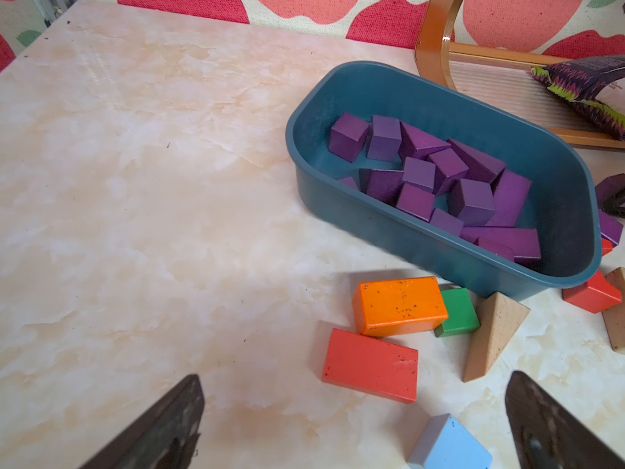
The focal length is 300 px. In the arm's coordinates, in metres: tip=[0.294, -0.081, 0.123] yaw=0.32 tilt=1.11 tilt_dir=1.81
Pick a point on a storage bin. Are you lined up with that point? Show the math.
Storage bin: pixel (437, 252)
Spot straight below the gripper: (321, 418)
Offset right in the picture: about 0.076 m
Offset up in the picture: about 0.094 m
Picture right, in the arm's axes = (cos(yaw), sin(yaw)) = (cos(0.32), sin(0.32)) = (0.949, 0.315)
Picture up, in the arm's axes = (-sin(yaw), cos(yaw)) = (-0.315, 0.949)
Move = offset right * picture right + offset up * picture up = 0.076 * (0.949, 0.315) + 0.094 * (-0.315, 0.949) = (0.043, 0.113) m
Goal = tip + move = (0.294, -0.081) + (0.043, 0.113) = (0.337, 0.032) m
Length of the move = sqrt(0.043^2 + 0.113^2) = 0.121 m
Lined up (within 0.02 m)? 0.121 >= 0.02, so no
